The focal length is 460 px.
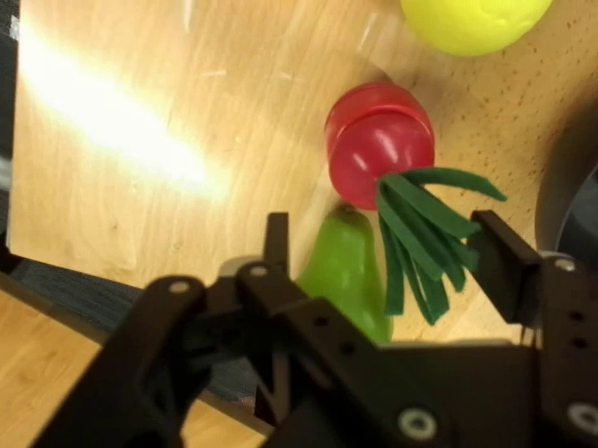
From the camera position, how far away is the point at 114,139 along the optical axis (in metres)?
0.24

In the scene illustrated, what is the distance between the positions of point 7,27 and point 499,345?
4.033 ft

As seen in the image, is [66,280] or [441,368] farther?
[66,280]

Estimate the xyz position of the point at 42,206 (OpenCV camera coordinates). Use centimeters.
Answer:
(-14.6, -1.0, 26.5)

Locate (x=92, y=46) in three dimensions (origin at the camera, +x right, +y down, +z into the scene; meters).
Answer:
(-0.098, -0.085, 0.221)

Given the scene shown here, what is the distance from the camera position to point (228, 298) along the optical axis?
0.375 feet

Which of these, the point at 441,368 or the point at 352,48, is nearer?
the point at 441,368

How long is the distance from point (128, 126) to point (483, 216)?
18.1cm

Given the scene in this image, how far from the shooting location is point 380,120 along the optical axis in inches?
7.39

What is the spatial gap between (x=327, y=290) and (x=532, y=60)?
15.5 centimetres

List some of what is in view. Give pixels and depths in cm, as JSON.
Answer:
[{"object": "red fruit toy", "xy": [377, 150], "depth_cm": 18.7}]

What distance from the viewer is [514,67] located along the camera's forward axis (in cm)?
22.3

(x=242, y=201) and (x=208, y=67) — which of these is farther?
(x=242, y=201)

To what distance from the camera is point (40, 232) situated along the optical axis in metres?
0.27

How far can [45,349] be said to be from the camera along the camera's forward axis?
0.52 meters

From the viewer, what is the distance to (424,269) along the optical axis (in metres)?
0.15

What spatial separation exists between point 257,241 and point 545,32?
0.608 feet

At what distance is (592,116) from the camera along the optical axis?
202 millimetres
